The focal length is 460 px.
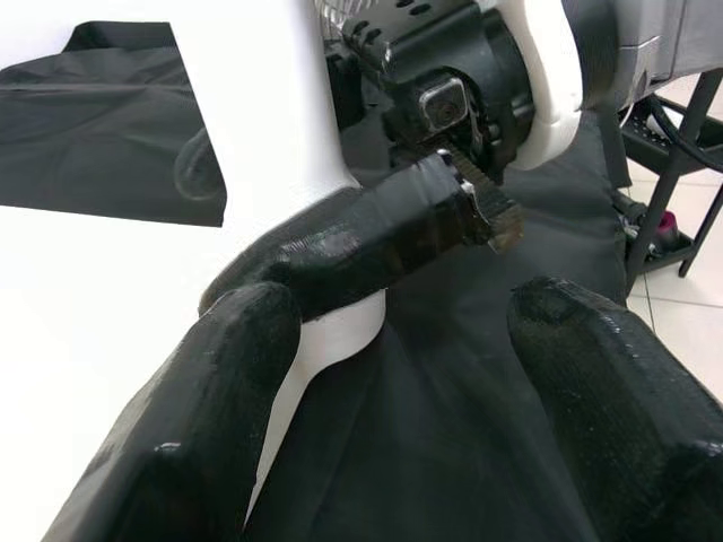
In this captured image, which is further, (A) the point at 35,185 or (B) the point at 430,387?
(A) the point at 35,185

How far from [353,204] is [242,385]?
2.02 inches

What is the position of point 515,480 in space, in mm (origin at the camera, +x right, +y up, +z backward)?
(47, -68, -144)

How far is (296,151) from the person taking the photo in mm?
127

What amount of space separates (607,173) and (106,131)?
0.382 m

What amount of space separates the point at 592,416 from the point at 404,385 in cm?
11.0

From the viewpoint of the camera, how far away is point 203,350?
6.8cm

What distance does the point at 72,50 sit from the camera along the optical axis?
616mm

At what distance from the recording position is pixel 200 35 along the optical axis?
0.390ft

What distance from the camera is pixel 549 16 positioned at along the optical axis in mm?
111

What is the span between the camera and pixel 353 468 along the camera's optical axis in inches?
5.97

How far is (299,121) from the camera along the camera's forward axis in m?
0.125

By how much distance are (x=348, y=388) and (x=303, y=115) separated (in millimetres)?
102

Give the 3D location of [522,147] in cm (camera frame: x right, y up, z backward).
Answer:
(4.5, 3.6, -13.5)

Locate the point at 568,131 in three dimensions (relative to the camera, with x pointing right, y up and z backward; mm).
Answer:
(55, 37, -125)

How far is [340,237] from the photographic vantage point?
0.103m

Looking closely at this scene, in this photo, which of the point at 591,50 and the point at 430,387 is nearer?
the point at 591,50

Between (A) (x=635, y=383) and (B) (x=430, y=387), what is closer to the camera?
(A) (x=635, y=383)

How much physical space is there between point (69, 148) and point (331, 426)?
33.8 cm

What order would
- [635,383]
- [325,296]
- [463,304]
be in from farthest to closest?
[463,304]
[325,296]
[635,383]

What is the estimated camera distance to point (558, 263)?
0.718 ft

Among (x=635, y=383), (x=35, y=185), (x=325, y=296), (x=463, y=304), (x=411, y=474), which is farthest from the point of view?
(x=35, y=185)

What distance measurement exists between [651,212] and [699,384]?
3.057ft
